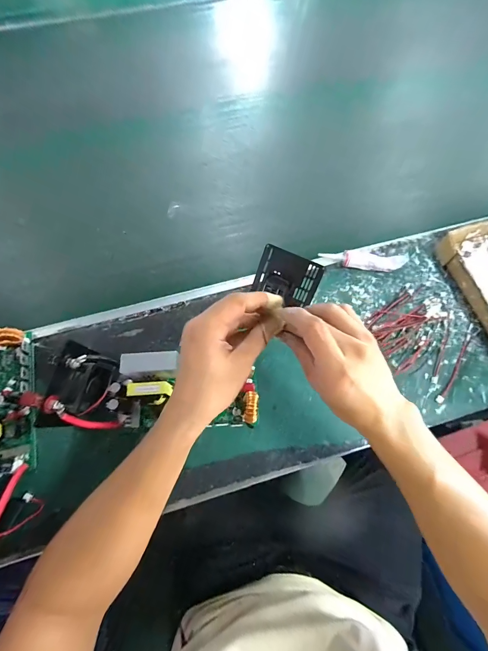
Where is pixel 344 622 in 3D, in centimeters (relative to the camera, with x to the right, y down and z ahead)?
(11.3, 33.2, 33.2)

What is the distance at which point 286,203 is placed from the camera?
167.3 centimetres

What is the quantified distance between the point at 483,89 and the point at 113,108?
60.54 inches

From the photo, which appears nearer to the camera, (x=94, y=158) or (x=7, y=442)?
(x=7, y=442)

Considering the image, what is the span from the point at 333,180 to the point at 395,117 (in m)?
0.395

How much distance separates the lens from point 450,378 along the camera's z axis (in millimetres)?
424

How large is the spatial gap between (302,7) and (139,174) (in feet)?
2.886

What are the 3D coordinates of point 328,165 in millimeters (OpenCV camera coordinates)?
(458, -854, 1652)

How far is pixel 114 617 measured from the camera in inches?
16.65

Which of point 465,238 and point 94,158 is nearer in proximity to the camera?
point 465,238

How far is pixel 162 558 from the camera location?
475 millimetres

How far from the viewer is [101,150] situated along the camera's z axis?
1184mm

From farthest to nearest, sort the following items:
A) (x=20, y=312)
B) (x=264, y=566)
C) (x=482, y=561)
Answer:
(x=20, y=312) → (x=264, y=566) → (x=482, y=561)

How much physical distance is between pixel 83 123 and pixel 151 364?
1.103 m

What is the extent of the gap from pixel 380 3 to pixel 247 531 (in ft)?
6.022

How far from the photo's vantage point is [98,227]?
1.228 metres

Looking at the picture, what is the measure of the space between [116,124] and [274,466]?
1363mm

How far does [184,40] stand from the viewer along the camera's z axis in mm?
1198

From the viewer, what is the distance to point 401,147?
5.208 ft

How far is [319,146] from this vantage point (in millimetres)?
1607

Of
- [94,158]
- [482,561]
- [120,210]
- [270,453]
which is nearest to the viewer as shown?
[482,561]

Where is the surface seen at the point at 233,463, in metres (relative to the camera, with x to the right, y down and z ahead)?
(-0.013, 0.179, 0.395)

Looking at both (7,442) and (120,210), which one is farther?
(120,210)
